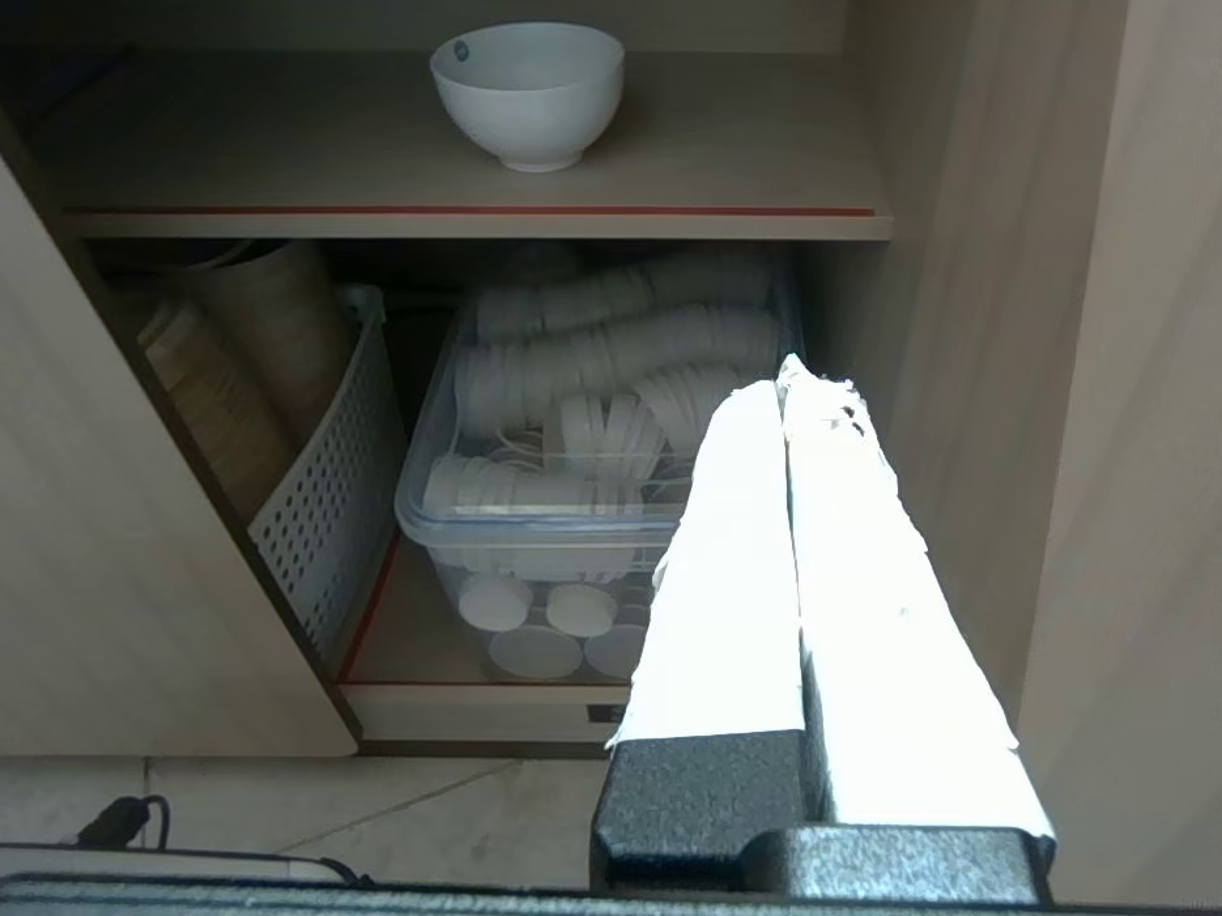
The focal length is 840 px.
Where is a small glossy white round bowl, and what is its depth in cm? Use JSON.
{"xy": [503, 64], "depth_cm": 54.2}
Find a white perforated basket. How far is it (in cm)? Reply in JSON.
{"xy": [323, 525], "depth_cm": 70.4}
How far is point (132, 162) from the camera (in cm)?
52.9
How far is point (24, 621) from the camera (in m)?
0.57
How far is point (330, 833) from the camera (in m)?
0.71
